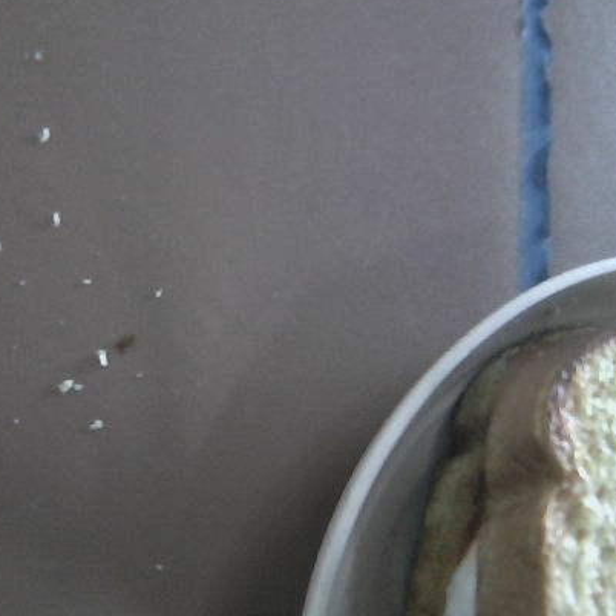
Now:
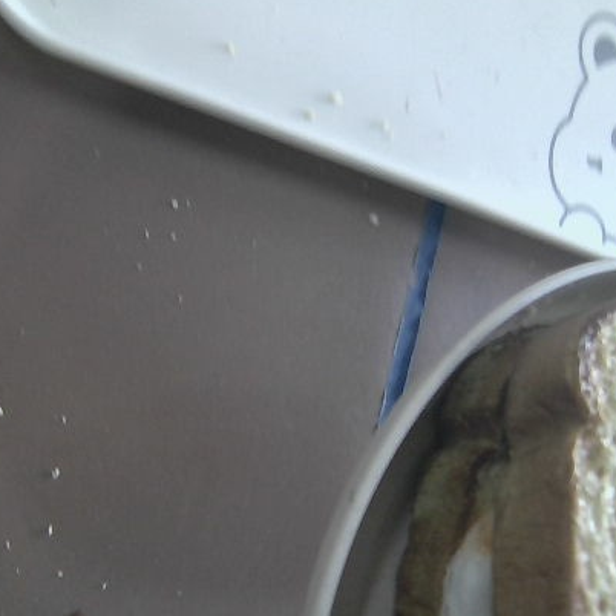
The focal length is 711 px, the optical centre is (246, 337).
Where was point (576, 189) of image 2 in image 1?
out of view
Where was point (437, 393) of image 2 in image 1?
moved
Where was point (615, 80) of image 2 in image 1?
out of view
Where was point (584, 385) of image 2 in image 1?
moved
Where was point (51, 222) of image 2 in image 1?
out of view
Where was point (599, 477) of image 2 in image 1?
moved
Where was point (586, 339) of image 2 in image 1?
moved
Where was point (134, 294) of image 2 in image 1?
out of view
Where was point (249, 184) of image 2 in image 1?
out of view
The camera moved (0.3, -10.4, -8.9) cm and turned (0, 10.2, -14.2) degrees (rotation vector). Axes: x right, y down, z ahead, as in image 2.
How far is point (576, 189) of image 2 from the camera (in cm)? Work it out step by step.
Same point in image 1: out of view, so can't triangulate
Estimated depth: about 32.9 cm
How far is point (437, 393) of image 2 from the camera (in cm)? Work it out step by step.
Same point in image 1: it moved, so can't triangulate
Estimated depth: about 17.7 cm
